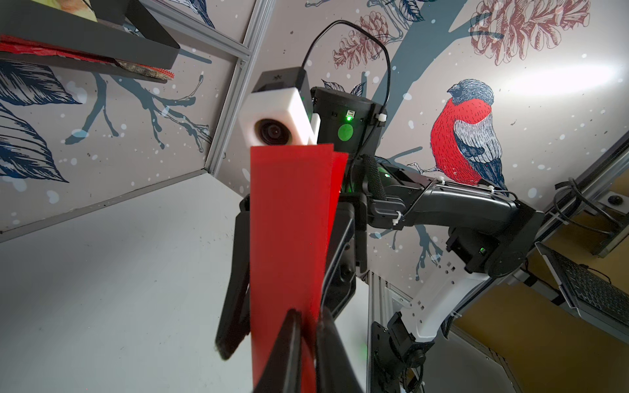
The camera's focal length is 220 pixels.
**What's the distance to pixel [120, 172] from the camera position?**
57.1 cm

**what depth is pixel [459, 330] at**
81.7 cm

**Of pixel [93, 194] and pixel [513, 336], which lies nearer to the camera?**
Pixel [93, 194]

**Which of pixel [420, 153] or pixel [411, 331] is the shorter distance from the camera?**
Pixel [411, 331]

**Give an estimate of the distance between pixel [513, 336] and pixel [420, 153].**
73.0 cm

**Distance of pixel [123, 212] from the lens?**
53.0 cm

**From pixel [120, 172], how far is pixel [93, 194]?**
7.4 cm

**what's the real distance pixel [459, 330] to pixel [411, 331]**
53.4 cm

